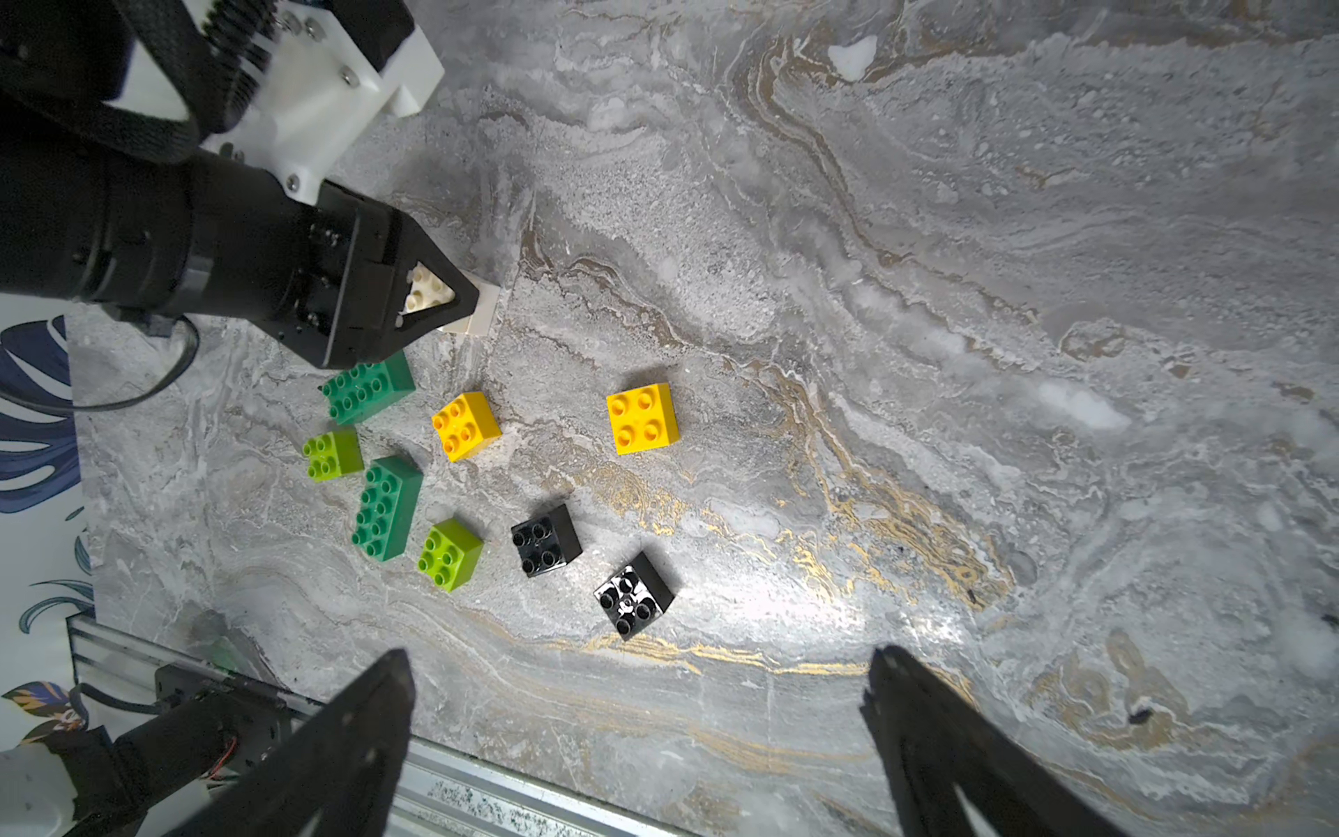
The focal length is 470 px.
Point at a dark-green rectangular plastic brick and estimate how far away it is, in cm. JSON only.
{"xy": [365, 388], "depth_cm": 32.7}
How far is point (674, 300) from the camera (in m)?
0.265
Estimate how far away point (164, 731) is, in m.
0.398
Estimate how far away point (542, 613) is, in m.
0.312
